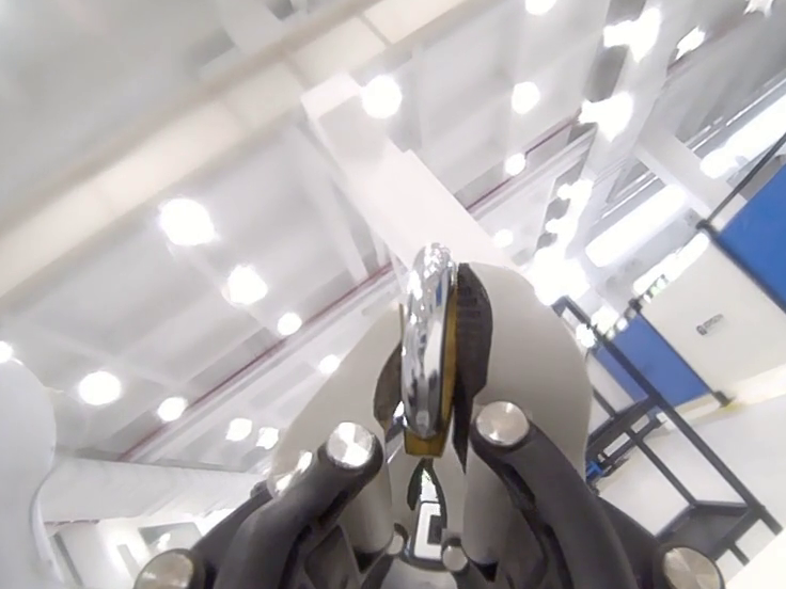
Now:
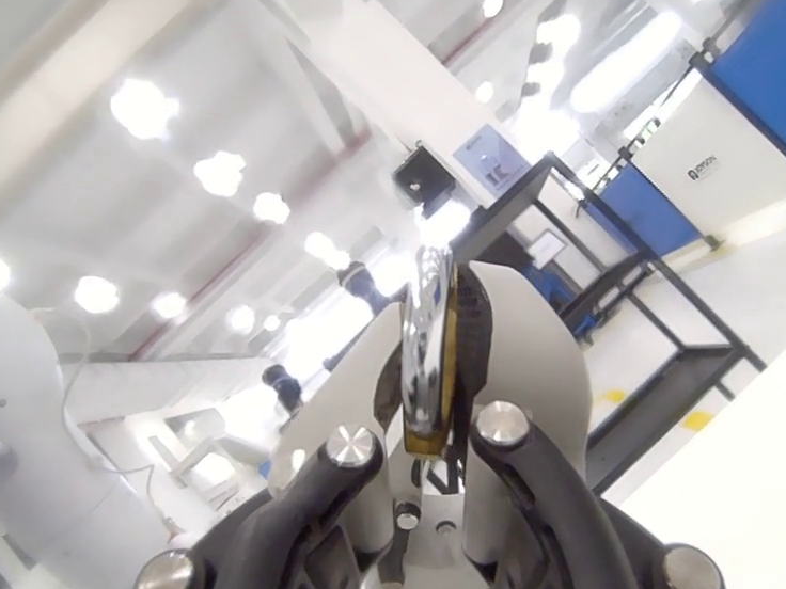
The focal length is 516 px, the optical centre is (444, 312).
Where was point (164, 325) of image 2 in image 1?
[161, 428]
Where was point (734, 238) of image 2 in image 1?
[744, 396]
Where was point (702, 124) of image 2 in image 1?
[710, 284]
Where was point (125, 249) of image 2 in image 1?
[140, 348]
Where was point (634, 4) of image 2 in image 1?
[644, 176]
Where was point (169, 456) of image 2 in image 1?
[134, 571]
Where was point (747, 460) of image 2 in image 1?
out of view
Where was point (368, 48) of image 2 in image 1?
[401, 190]
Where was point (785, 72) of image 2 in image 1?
out of view
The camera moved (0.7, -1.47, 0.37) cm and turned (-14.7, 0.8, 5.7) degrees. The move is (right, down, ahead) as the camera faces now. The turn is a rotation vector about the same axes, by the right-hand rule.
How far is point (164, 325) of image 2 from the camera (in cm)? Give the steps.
In image 1: (161, 428)
Lens distortion: small
Corrected for the turn = (161, 428) rotated by (14.7, -0.8, -5.7) degrees = (167, 321)
Shift in y = 321 - 325 = -4 px, too small to triangulate
Depth ≈ 550.9 cm
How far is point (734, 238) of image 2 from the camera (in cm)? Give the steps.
In image 1: (744, 396)
Lens distortion: small
Corrected for the turn = (744, 396) rotated by (14.7, -0.8, -5.7) degrees = (734, 233)
Shift in y = 233 - 238 = -5 px, too small to triangulate
Depth ≈ 361.3 cm
